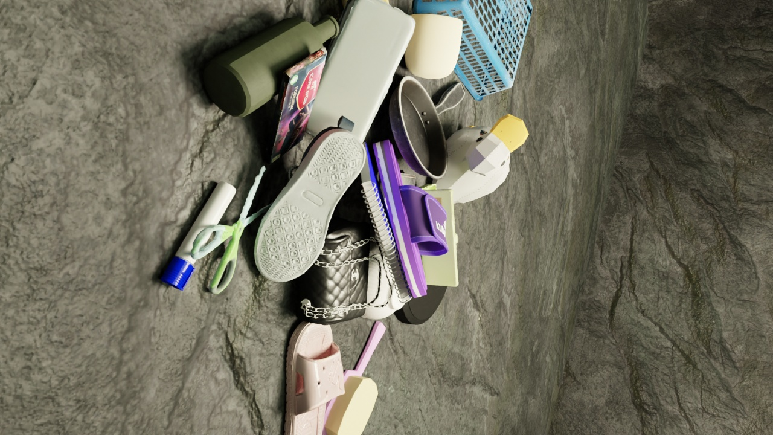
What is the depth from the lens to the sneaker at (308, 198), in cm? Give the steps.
Edge pixels: (348, 119), (269, 279)
Actual size across the view ≈ 24.0 cm
Size in pixels = √((348 - 269)² + (279 - 119)²) = 178 px
Focal length ≈ 550 px
Depth = focal length · actual size / size in pixels = 550 · 24.0 / 178 = 74.2 cm
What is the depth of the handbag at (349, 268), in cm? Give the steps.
Edge pixels: (339, 224), (338, 322)
Actual size across the view ≈ 14.7 cm
Size in pixels = √((339 - 338)² + (322 - 224)²) = 98 px
Depth = focal length · actual size / size in pixels = 550 · 14.7 / 98 = 82.5 cm
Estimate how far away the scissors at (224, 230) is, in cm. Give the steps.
Edge pixels: (264, 165), (213, 293)
Actual size across the view ≈ 16.9 cm
Size in pixels = √((264 - 213)² + (293 - 165)²) = 138 px
Depth = focal length · actual size / size in pixels = 550 · 16.9 / 138 = 67.4 cm
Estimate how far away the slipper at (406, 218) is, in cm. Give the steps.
Edge pixels: (382, 140), (425, 294)
Actual size across the view ≈ 25.4 cm
Size in pixels = √((425 - 382)² + (294 - 140)²) = 160 px
Depth = focal length · actual size / size in pixels = 550 · 25.4 / 160 = 87.3 cm
